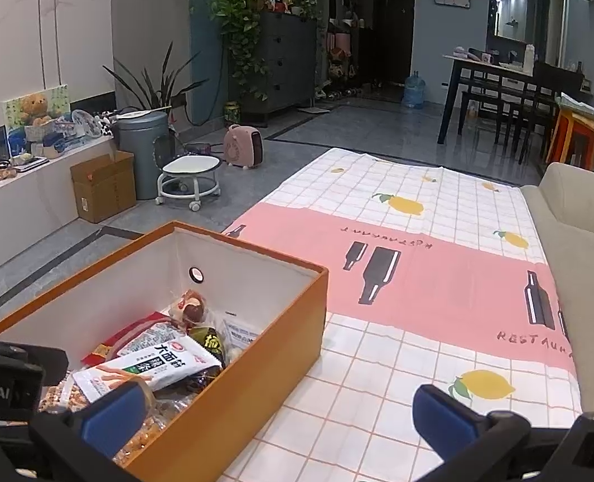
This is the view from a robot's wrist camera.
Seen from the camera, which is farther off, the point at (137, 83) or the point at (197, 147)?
The point at (197, 147).

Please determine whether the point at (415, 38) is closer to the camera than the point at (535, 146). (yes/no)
No.

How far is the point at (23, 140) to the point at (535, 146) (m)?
3.96 metres.

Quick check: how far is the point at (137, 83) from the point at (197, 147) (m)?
0.62 metres.

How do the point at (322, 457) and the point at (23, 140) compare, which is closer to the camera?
The point at (322, 457).

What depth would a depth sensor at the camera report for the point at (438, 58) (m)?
4.50 metres.

